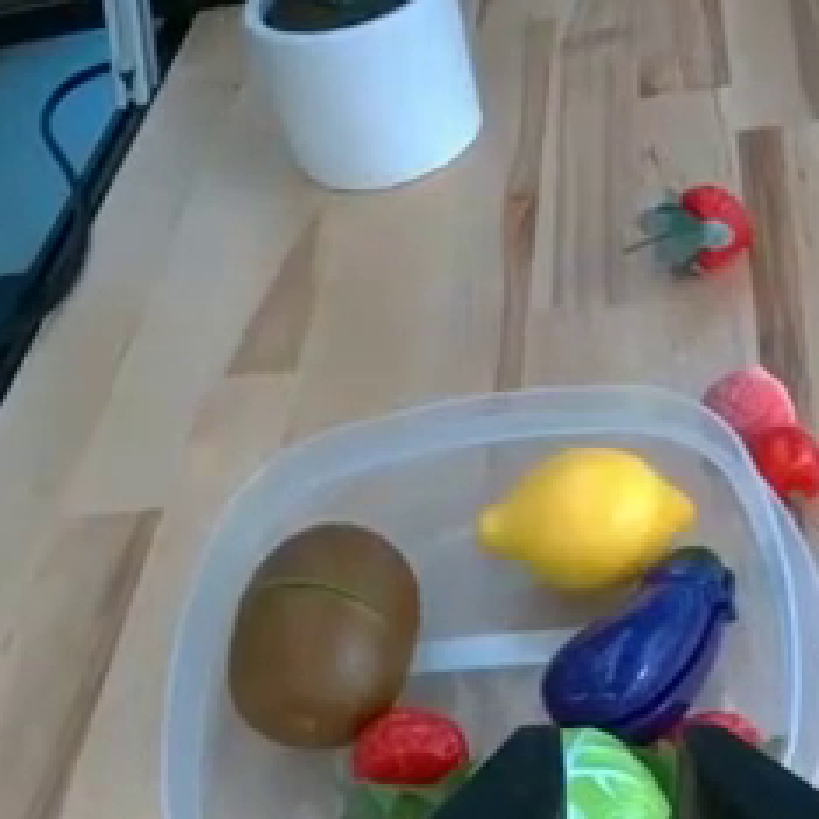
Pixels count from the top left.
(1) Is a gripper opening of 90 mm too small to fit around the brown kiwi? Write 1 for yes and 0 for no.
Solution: 0
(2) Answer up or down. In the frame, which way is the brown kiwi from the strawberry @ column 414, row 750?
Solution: up
